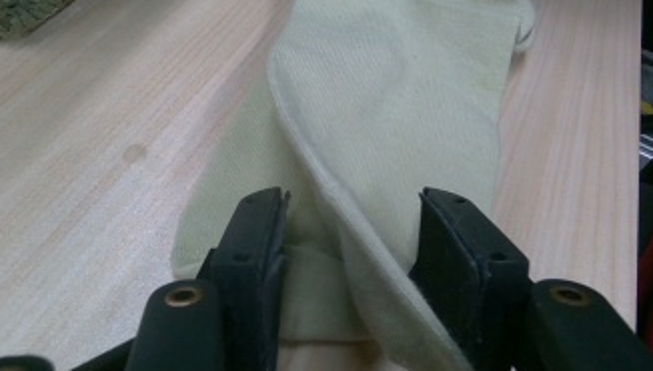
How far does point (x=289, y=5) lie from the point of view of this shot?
16.4 cm
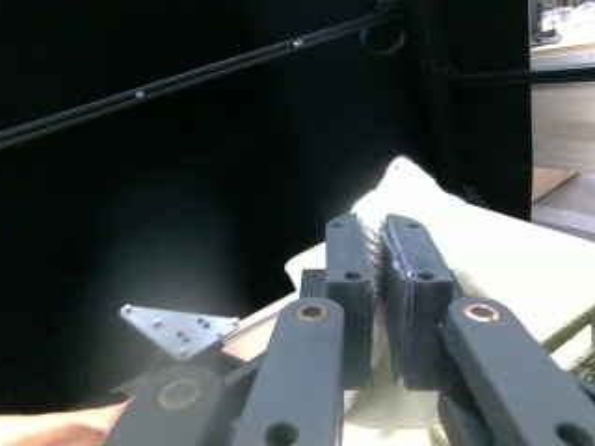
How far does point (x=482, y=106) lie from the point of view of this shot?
137.3 cm
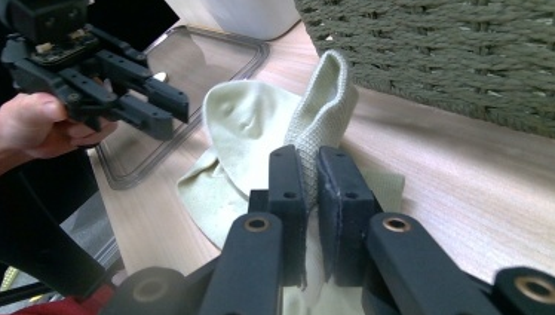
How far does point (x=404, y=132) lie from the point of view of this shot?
18.0 cm
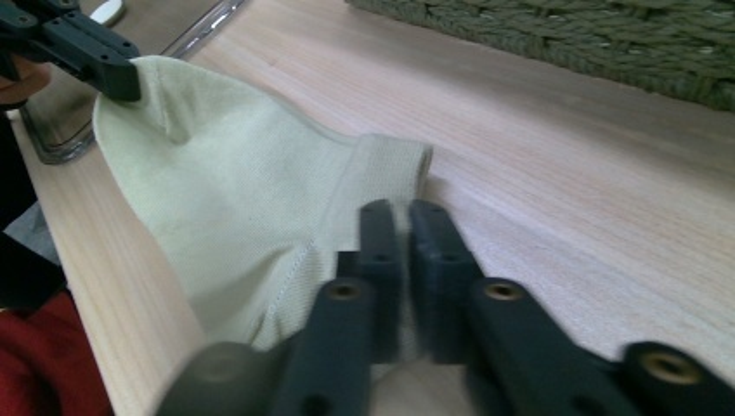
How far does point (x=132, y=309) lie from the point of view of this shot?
15.8 cm
